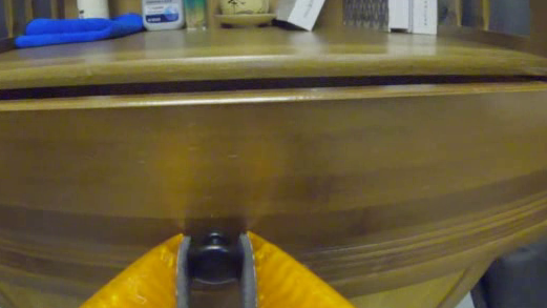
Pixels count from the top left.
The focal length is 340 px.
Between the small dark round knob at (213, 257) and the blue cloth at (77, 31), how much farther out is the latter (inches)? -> 7.6
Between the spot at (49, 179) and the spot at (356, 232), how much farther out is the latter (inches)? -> 1.2
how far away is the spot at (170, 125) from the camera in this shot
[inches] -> 4.8
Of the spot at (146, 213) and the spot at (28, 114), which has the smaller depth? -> spot at (28, 114)
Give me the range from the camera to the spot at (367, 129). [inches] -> 5.2
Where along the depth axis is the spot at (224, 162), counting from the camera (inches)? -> 5.2
